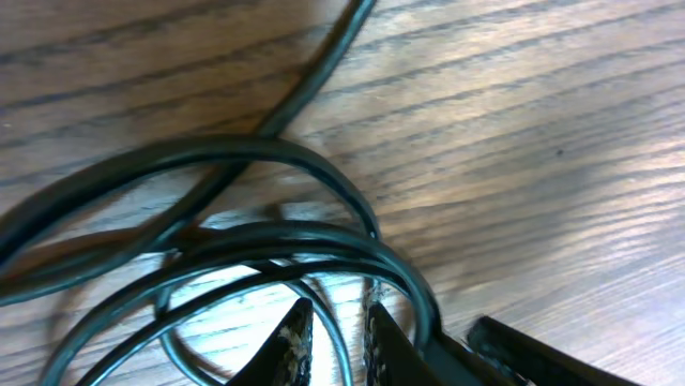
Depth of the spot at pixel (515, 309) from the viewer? The distance from the camera to the spot at pixel (515, 309) is 162 millimeters.
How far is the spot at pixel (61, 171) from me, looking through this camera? The spot at pixel (61, 171) appears at a camera distance of 75 millimeters.
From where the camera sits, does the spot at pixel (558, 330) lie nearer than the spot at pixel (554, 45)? nope
